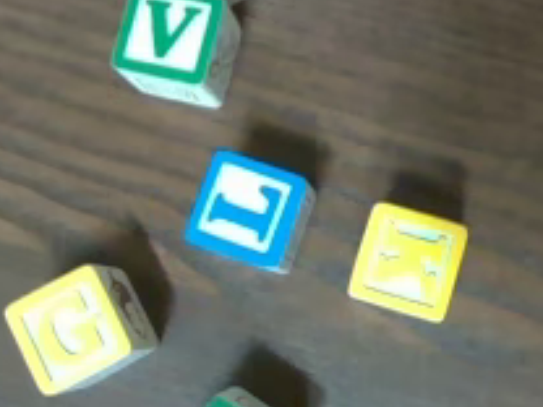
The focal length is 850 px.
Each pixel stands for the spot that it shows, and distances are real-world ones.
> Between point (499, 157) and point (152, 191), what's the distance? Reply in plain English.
In the real scene, point (499, 157) and point (152, 191) are separated by 11.9 centimeters, point to point.
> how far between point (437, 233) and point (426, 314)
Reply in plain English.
From point (437, 233) to point (426, 314) it is 2.4 centimeters.
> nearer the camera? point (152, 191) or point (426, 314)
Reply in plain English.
Of point (152, 191) and point (426, 314), nearest the camera position is point (426, 314).
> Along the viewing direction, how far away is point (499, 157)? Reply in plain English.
The camera depth at point (499, 157) is 28.3 centimeters.
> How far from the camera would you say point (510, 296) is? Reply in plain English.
The estimated depth of point (510, 296) from the camera is 27.6 centimeters.
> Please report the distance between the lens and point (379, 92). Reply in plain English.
From the lens, point (379, 92) is about 29.2 centimeters away.
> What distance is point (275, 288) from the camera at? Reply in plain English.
In camera coordinates, point (275, 288) has a depth of 28.9 centimeters.
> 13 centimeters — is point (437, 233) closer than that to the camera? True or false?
false
